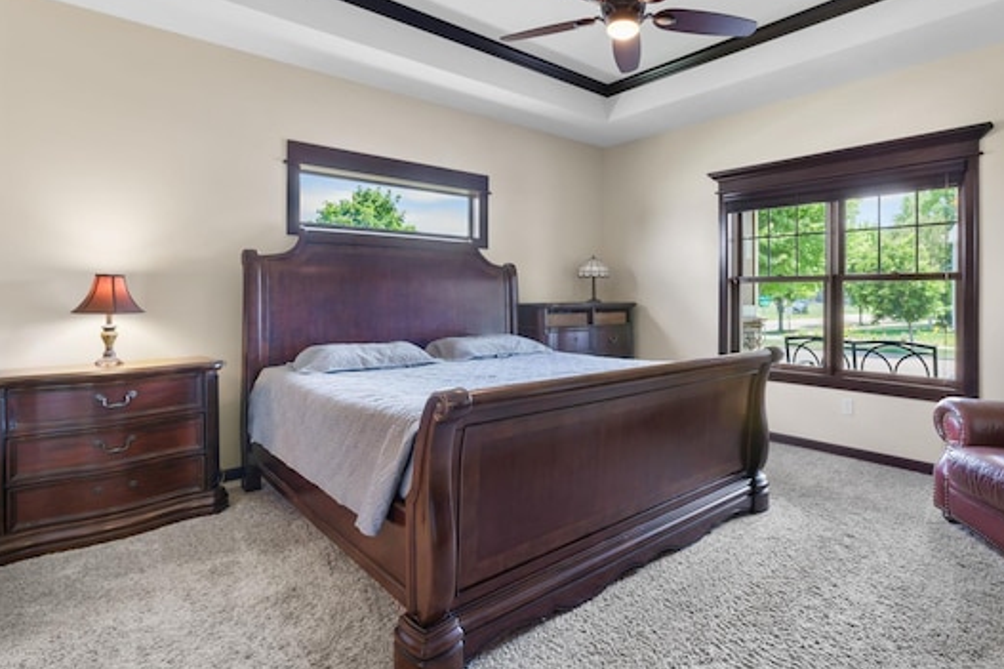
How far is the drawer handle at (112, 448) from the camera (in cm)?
276.6
